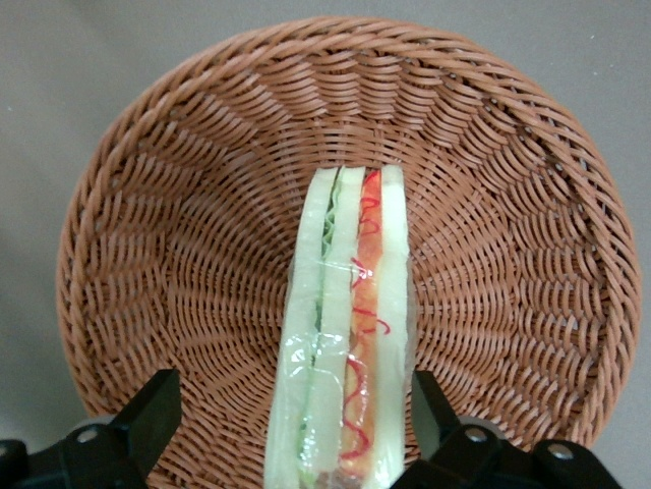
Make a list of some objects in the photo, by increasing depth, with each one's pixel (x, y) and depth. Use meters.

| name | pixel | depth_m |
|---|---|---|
| wrapped sandwich | [338, 413] | 0.143 |
| brown wicker basket | [180, 229] | 0.238 |

